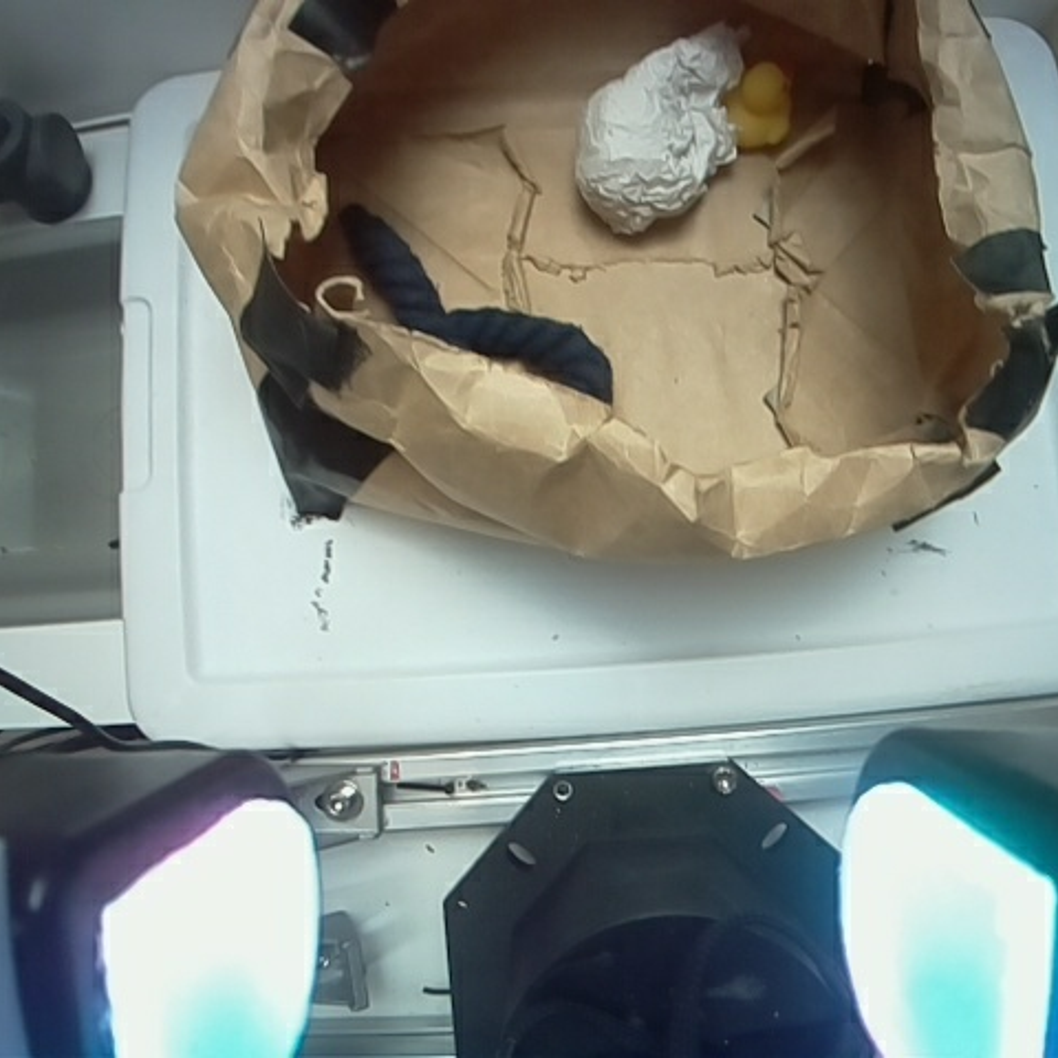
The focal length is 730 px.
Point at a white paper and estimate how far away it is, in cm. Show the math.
Pixel: (657, 137)
Edges: (579, 194), (736, 84)
Span in the image = sqrt((736 - 579)^2 + (194 - 84)^2) = 192 px
Actual span: about 7.6 cm
Distance from the camera = focal length * actual span / span in the image = 730 * 7.6 / 192 = 28.9 cm
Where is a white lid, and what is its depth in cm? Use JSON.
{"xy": [609, 640], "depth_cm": 28.1}
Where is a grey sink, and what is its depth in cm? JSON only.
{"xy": [3, 439], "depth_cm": 32.8}
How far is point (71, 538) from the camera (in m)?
0.319
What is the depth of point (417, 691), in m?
0.283
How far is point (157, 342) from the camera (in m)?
0.300
